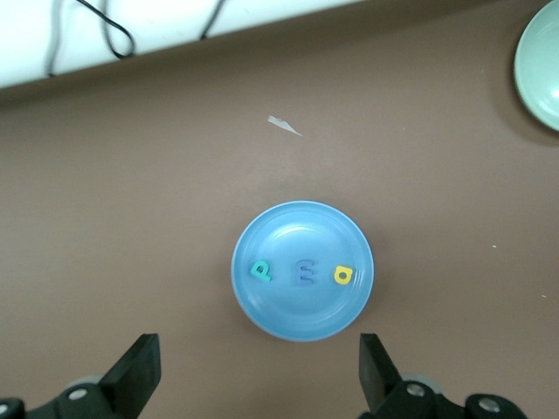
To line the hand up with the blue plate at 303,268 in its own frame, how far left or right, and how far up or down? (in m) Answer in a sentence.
To line the gripper up with the blue plate at 303,268 in its own frame, it should move 0.040 metres right and 0.046 metres down.
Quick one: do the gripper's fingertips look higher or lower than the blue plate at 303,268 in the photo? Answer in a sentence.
In the photo, the gripper's fingertips appear lower than the blue plate at 303,268.
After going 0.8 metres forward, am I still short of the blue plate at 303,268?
No.
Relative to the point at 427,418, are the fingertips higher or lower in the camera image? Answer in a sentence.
The fingertips are higher in the camera image.
